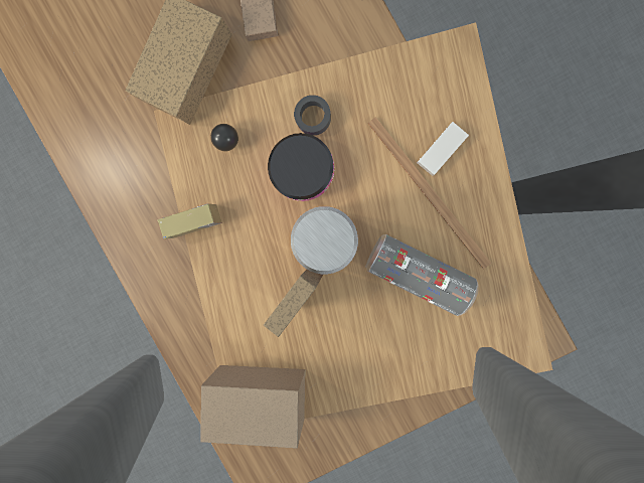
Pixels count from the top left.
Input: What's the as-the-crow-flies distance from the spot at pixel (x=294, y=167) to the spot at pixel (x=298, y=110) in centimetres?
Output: around 7.8 cm
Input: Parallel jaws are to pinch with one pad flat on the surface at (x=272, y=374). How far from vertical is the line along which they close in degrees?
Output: around 90 deg
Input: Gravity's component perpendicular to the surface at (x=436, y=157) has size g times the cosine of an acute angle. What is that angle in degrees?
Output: around 0 deg
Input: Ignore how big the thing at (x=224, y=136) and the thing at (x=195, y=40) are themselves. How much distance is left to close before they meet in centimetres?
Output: around 4.0 cm
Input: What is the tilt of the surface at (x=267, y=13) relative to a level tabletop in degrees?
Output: around 1 deg
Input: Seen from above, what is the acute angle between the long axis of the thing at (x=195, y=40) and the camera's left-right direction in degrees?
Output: around 63 deg
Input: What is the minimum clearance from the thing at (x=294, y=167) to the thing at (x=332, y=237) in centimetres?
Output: around 1.8 cm
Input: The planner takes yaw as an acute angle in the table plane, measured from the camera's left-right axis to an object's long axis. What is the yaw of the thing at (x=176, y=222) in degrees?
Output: around 17 deg
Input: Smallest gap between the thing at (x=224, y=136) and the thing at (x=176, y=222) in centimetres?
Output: around 7.2 cm
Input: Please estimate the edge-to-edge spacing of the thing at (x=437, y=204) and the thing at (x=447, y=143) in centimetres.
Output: around 0.6 cm
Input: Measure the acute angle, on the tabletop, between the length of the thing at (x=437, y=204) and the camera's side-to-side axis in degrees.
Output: around 52 deg
